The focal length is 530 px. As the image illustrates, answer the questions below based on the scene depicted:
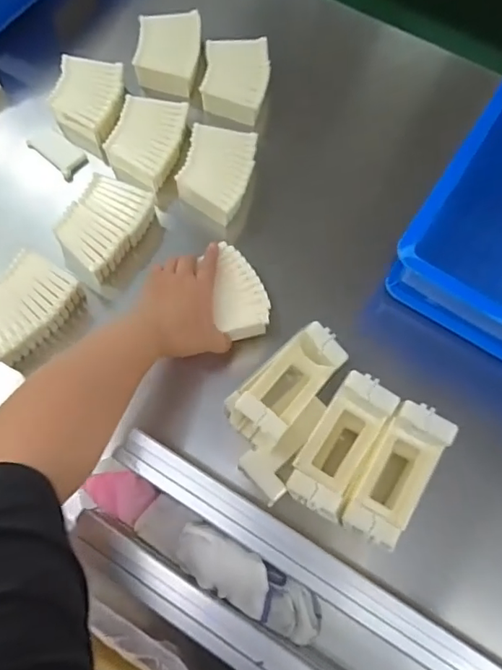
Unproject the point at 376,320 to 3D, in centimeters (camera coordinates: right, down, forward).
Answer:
(16.5, -1.9, 69.4)

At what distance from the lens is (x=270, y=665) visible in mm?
394

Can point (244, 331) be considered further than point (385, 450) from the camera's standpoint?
Yes

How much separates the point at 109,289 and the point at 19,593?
0.434 meters

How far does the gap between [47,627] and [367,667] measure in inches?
14.23

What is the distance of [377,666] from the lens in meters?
0.481

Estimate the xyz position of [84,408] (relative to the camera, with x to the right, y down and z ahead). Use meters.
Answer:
(-0.120, 0.053, 0.379)

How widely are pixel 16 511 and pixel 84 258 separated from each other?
361 millimetres

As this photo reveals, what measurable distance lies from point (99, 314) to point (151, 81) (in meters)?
0.330

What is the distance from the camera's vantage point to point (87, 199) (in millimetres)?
620

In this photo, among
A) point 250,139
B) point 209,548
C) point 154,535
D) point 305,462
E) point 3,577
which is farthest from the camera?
point 250,139

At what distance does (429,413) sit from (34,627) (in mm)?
349

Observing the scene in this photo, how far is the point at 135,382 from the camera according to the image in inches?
17.00

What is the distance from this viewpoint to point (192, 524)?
1.329 ft

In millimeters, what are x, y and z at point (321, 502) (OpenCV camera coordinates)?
(61, 146, 463)

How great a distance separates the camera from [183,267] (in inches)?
21.38

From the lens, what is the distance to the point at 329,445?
1.756 feet

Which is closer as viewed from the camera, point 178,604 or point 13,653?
point 13,653

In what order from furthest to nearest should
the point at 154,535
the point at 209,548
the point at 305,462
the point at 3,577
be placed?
the point at 305,462
the point at 154,535
the point at 209,548
the point at 3,577

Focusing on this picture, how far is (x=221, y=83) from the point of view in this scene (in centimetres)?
68.8

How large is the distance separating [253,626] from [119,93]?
0.617 metres

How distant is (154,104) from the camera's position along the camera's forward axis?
0.663 m

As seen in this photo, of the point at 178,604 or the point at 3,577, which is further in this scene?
the point at 178,604
